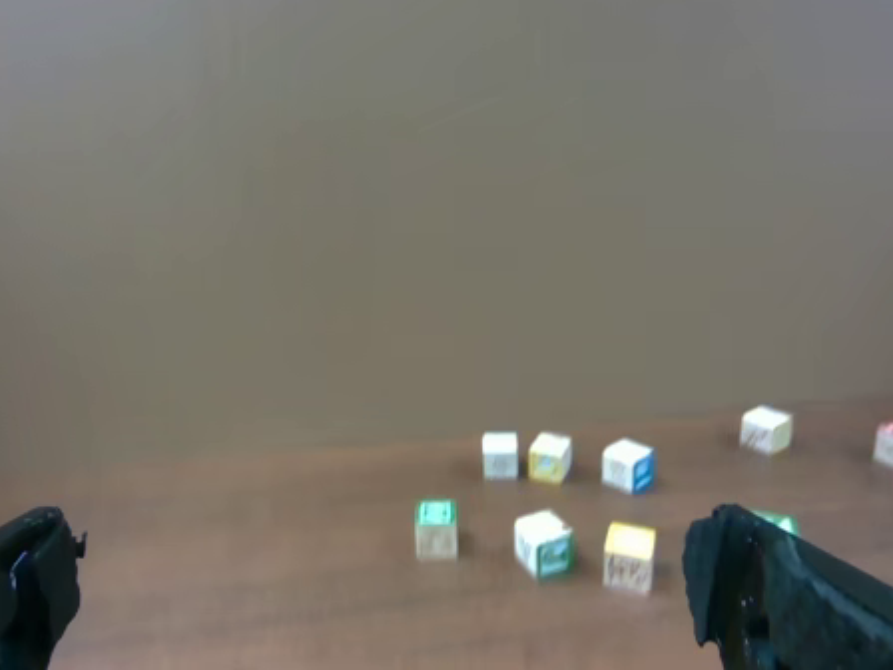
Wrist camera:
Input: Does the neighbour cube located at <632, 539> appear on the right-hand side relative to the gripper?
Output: Yes.
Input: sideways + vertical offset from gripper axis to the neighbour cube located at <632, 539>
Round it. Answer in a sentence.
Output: To line the gripper up with the neighbour cube located at <632, 539> in its own frame, it should move 17cm right and 26cm down.
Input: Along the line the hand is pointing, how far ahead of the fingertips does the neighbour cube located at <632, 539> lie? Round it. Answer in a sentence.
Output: In the pointing direction, the distance still to close between the jaws and the neighbour cube located at <632, 539> is 26cm.
